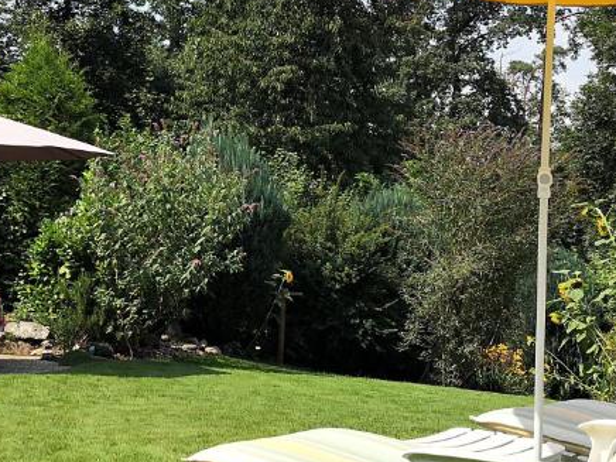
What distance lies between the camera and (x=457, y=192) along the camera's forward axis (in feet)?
43.7

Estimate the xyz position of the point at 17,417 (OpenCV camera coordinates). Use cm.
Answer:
(-193, 124, 711)

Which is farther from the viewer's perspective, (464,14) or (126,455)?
(464,14)

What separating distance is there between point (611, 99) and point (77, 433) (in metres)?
19.1

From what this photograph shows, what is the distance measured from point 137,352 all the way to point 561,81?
21.0m

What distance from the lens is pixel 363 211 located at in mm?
15029

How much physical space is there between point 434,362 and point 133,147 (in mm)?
4612

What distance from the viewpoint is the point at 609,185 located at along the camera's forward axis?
78.2ft

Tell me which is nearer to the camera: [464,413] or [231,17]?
[464,413]

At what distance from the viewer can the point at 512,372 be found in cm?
1264

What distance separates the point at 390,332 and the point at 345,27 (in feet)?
29.9

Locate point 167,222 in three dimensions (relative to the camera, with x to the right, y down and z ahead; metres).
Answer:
(-1.47, -0.09, 11.22)

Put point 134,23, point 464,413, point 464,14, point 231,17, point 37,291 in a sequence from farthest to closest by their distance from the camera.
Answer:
point 464,14 > point 134,23 > point 231,17 > point 37,291 > point 464,413

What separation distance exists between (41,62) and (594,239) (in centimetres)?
846

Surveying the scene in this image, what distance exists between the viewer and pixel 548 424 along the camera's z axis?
16.1ft

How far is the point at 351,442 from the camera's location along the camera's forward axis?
4346mm

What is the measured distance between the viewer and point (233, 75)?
2200 cm

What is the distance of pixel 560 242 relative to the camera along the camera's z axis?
16135mm

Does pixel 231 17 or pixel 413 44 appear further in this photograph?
pixel 413 44

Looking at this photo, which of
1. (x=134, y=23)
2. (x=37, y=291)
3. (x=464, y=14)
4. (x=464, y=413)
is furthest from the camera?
(x=464, y=14)

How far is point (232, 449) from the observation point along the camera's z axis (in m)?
4.07

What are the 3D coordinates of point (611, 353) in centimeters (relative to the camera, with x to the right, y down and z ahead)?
(256, 104, 954)

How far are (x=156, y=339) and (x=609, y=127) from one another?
14762mm
